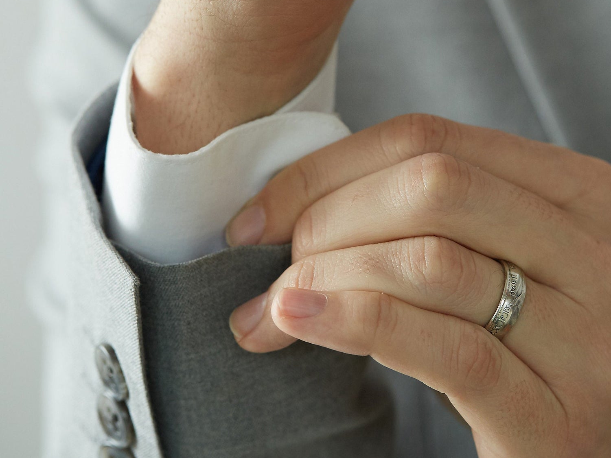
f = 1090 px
**Could you tell me whether the white shirt cuff at column 204, row 175 would fit into a gap 4 inches wide? Yes or no?**
yes

**I want to know how far the silver ring is from the camera. Measure in inches.**
about 11.0 inches

**The silver ring — real length? Measure in inches.**
about 0.7 inches

